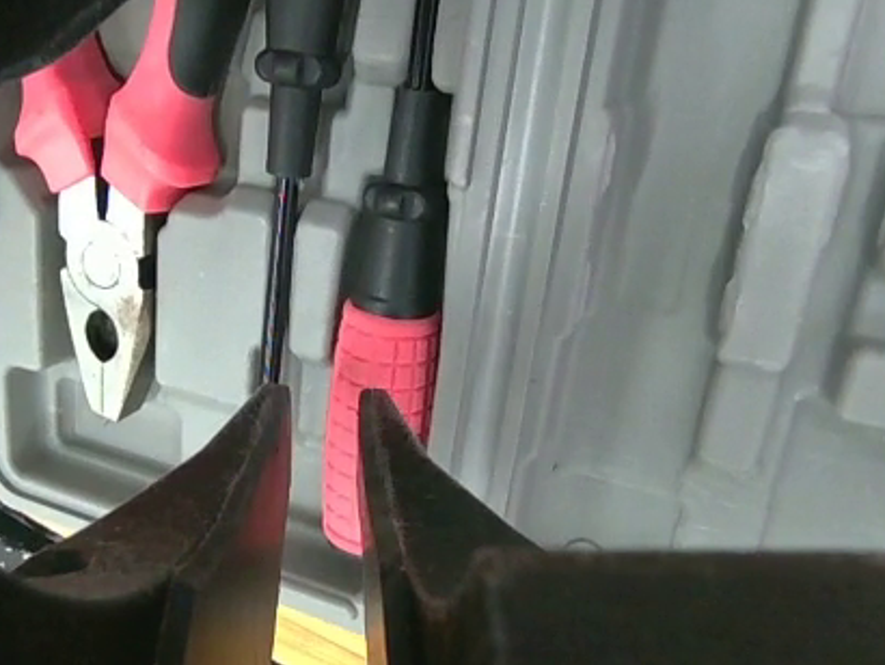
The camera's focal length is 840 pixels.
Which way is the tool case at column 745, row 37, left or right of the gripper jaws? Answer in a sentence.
Relative to the end effector, the tool case at column 745, row 37 falls on the right.
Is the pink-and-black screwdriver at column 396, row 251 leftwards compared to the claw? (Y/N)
N.
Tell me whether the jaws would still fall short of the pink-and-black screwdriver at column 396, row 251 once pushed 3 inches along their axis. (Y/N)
N.
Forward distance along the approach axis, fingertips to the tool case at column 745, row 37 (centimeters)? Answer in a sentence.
The forward offset of the tool case at column 745, row 37 from the gripper's fingertips along the approach axis is 4.4 centimeters.
